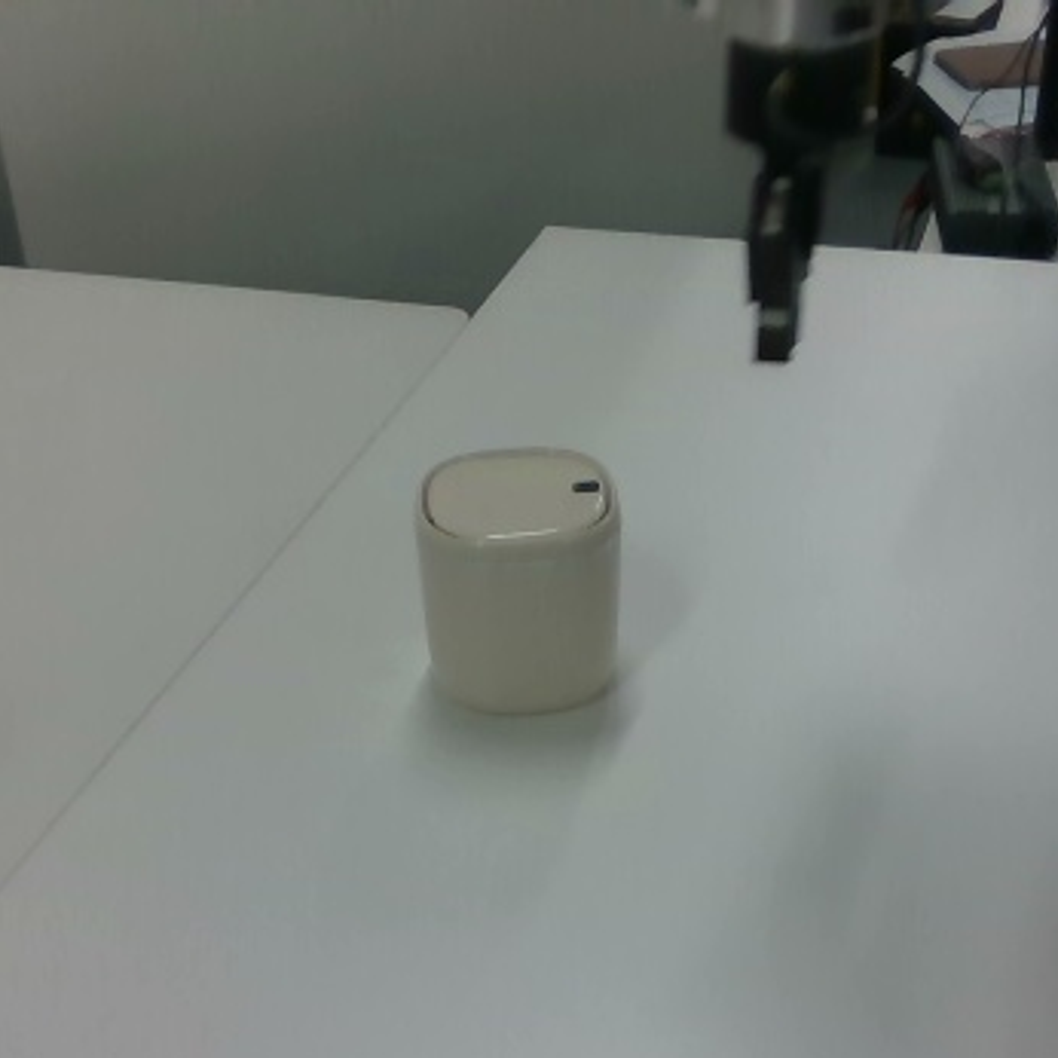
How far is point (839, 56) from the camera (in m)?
0.982
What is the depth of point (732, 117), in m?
0.998
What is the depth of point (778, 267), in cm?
100.2
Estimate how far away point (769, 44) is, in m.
0.964
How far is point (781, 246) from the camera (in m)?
0.987
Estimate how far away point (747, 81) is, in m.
0.977
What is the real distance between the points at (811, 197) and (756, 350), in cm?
9.5
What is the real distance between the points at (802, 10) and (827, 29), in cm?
1.6
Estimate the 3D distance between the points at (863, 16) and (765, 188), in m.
0.099
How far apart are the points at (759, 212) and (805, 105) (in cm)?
6.9
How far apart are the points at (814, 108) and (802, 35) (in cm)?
4.1
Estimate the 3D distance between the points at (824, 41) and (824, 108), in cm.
3.7
